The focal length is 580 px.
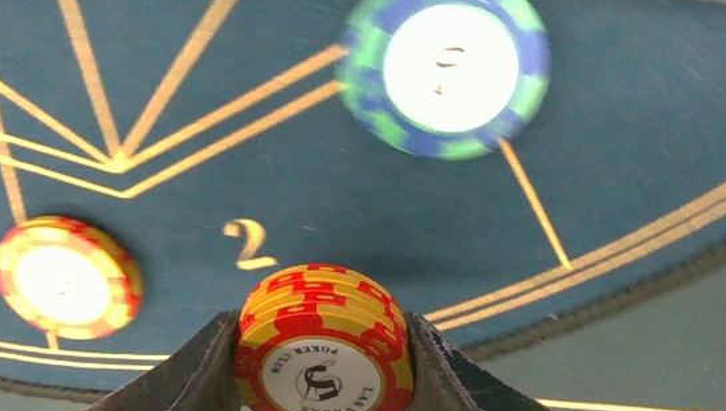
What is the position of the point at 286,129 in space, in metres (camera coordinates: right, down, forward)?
(-0.020, -0.019, 0.150)

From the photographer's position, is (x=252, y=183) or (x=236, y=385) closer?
(x=236, y=385)

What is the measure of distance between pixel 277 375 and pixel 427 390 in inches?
1.37

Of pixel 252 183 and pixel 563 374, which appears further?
pixel 563 374

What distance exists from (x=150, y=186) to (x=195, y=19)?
48 millimetres

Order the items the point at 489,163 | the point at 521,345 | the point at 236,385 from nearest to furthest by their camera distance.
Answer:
the point at 236,385, the point at 489,163, the point at 521,345

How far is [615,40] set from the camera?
137mm

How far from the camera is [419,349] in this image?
121 mm

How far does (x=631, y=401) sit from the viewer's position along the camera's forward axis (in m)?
0.19

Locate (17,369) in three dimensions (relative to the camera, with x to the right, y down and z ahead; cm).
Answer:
(-12.4, 5.9, 19.5)

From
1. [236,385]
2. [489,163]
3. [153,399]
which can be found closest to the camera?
[153,399]

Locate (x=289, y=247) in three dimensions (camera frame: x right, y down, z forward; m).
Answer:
(-0.022, 0.012, 0.166)

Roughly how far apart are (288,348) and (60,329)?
3.65 inches

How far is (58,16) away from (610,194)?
0.15 m

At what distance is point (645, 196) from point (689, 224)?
16 millimetres

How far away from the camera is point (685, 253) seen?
162 mm

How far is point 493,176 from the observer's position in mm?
153

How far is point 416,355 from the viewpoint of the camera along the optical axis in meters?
0.13

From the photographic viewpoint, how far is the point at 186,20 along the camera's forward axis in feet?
0.46

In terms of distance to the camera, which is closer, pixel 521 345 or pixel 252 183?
pixel 252 183

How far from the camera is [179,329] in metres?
0.18

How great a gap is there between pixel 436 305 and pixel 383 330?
0.170ft

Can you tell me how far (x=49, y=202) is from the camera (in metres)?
0.16
